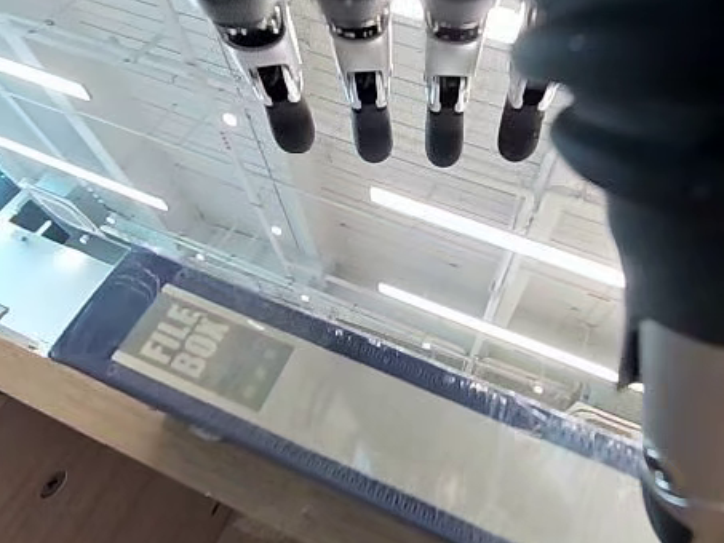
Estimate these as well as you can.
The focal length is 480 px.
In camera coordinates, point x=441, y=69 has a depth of 0.145 m.
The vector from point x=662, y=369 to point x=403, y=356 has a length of 0.111 m.
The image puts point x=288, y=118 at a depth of 0.154 m.
